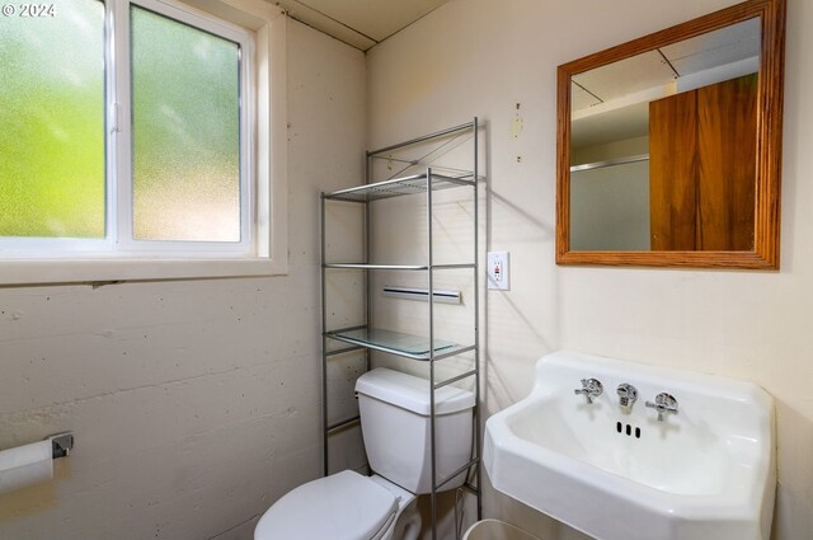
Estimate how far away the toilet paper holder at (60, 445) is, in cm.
110.7
